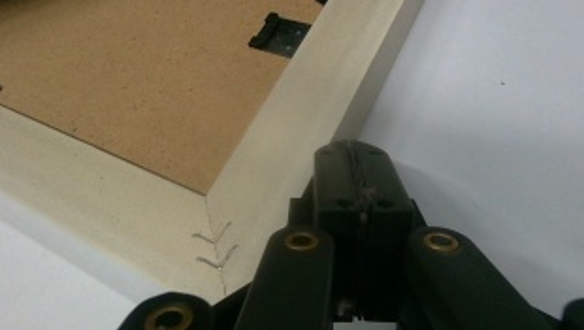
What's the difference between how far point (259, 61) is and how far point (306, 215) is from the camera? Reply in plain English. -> Depth difference is 61 mm.
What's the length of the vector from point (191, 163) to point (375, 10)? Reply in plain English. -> That's roughly 72 mm.
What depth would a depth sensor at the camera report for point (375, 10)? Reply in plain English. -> Maybe 120 mm.
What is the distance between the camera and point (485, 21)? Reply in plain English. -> 134 mm from the camera.
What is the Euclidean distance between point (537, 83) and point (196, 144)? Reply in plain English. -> Around 106 mm.
